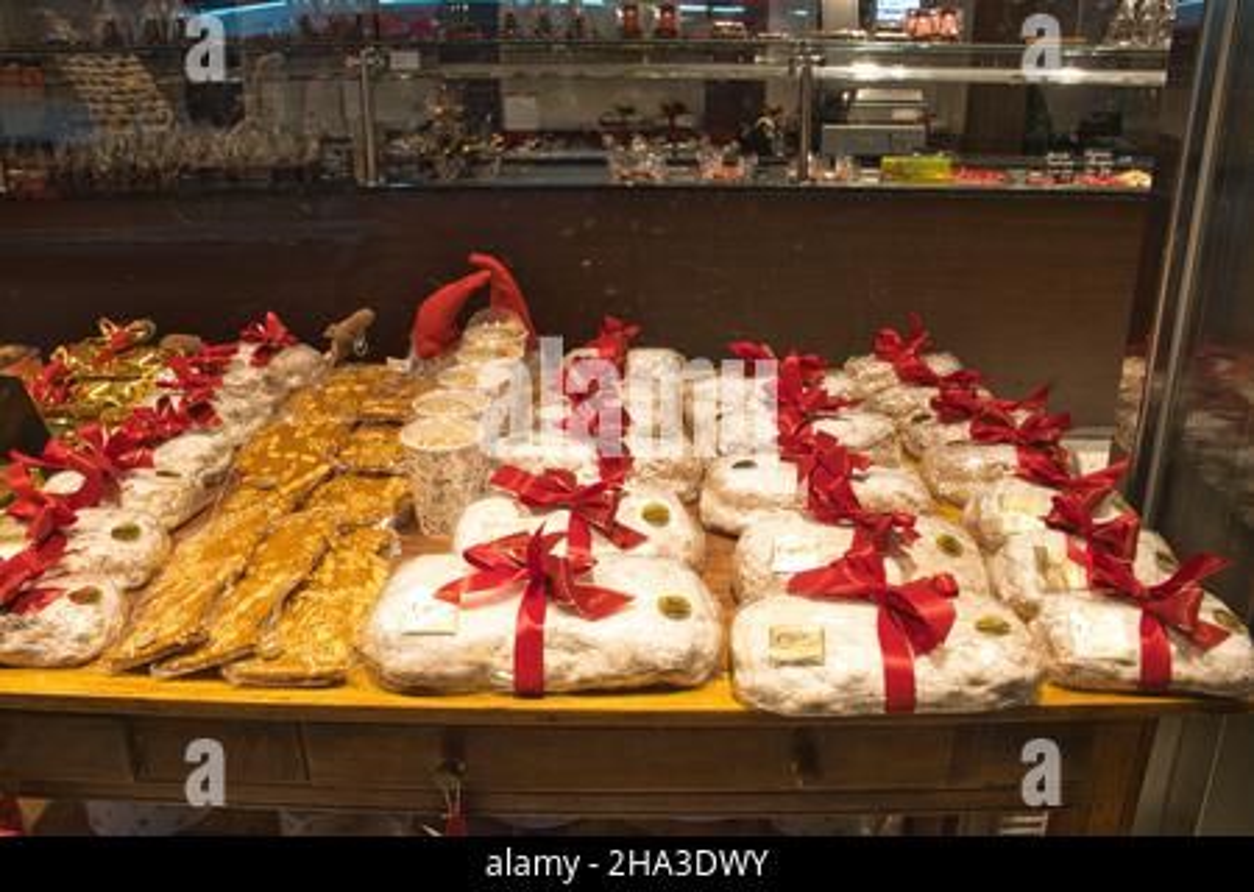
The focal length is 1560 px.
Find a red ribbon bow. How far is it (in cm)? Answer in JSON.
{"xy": [536, 595], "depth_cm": 119.3}
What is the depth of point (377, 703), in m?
1.19
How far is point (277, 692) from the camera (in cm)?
120.9
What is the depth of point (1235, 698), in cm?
118.7
